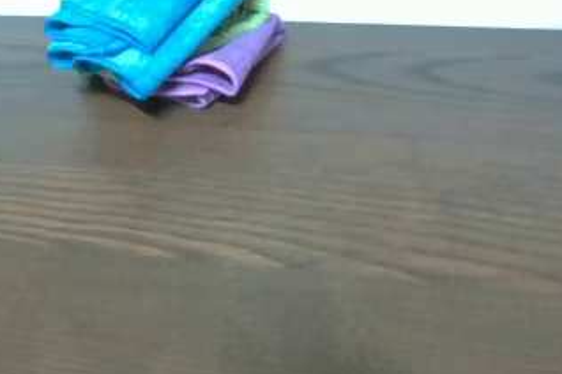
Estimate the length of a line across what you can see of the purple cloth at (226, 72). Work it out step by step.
True span ≈ 3.5 cm
Edges: (215, 52), (237, 92)
Apparent span = sqrt((237 - 215)^2 + (92 - 52)^2) = 46 px
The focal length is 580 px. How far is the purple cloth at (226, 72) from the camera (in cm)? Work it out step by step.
Distance = focal length * true span / apparent span = 580 * 3.5 / 46 = 44.1 cm
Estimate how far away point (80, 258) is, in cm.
34.0
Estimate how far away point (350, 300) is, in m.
0.31
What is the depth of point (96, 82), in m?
0.51
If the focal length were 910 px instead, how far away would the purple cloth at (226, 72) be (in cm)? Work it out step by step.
Distance = focal length * true span / apparent span = 910 * 3.5 / 46 = 69.2 cm
